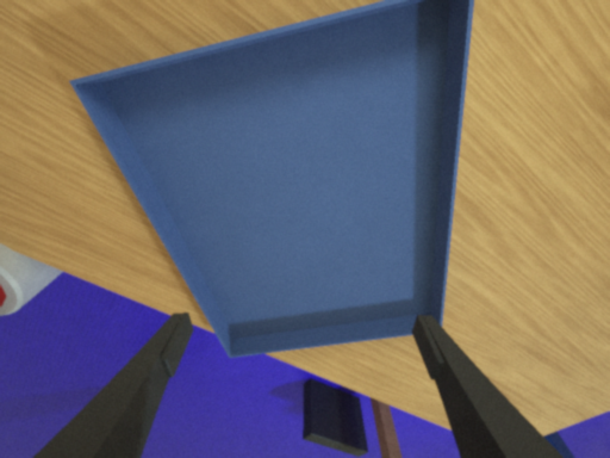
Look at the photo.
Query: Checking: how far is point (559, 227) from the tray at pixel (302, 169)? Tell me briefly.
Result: Approximately 23.0 centimeters.
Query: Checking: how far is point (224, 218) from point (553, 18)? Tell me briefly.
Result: Approximately 25.4 centimeters.
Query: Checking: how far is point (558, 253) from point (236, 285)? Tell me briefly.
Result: Approximately 30.5 centimeters.
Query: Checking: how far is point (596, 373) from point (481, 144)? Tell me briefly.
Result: Approximately 38.7 centimeters.
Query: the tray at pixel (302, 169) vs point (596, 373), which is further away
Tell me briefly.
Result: Point (596, 373) is deeper.
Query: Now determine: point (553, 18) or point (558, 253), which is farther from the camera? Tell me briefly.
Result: Point (558, 253) is farther.
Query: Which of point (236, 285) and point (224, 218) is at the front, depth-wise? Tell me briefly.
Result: It's point (224, 218).
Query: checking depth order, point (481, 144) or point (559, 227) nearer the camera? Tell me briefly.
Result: That would be point (481, 144).
